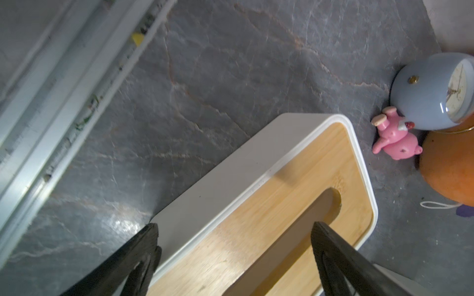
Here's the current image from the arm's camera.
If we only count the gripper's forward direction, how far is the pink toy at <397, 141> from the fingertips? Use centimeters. 13 centimeters
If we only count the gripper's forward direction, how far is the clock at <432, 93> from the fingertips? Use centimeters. 13 centimeters
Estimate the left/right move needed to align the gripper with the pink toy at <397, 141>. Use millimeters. 208 millimeters right
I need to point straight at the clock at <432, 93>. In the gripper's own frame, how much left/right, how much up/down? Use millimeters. 226 millimeters right and 49 millimeters up
